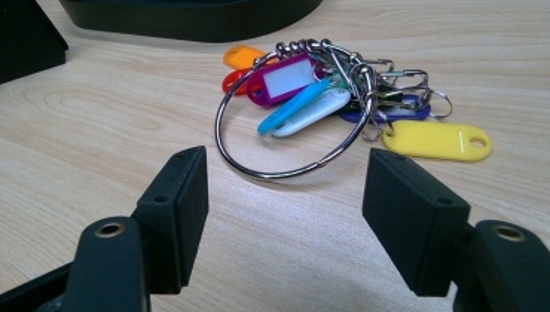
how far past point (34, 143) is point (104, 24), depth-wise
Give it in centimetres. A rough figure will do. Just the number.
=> 9
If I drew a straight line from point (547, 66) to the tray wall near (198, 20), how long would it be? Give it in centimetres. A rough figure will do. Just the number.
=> 23
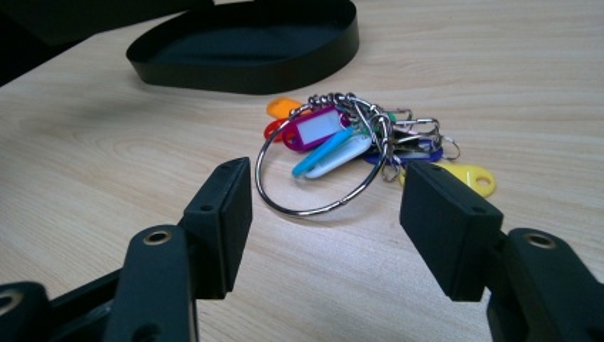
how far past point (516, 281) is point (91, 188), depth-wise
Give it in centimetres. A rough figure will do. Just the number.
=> 18
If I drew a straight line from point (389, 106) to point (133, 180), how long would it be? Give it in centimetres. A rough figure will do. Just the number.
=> 20
